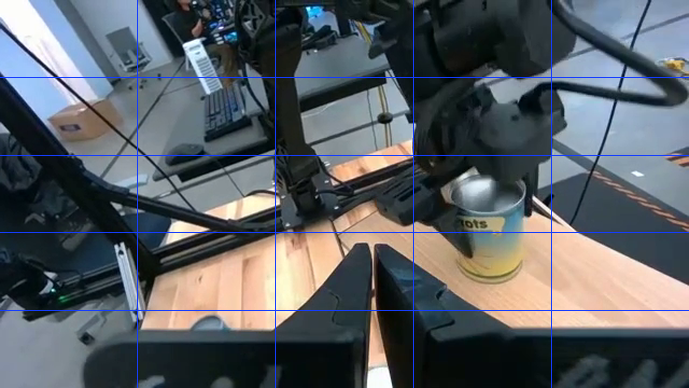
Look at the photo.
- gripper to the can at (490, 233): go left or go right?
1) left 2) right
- 2) right
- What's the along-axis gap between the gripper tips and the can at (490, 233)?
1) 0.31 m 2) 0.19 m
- 2) 0.19 m
